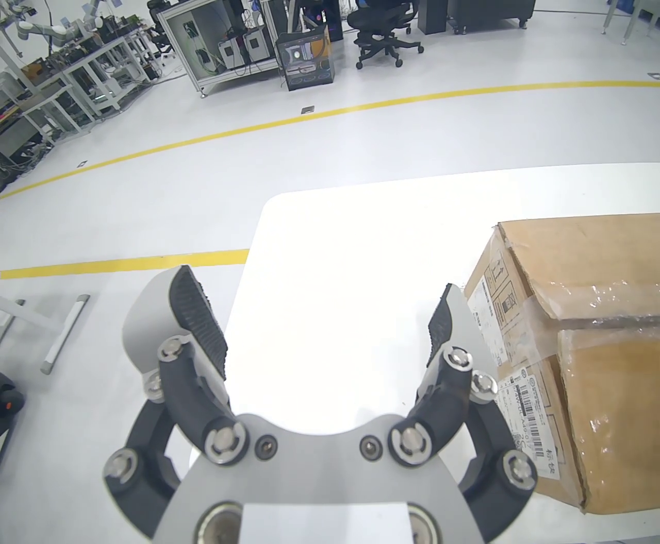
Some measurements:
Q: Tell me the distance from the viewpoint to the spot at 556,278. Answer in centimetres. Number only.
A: 20.3
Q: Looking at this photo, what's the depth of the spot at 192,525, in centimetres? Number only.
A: 4.6
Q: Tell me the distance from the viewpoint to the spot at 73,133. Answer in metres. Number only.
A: 3.382
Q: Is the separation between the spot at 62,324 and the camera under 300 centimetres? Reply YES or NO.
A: YES
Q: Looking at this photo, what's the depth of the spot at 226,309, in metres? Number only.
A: 1.195
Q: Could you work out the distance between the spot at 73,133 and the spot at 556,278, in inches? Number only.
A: 215.9
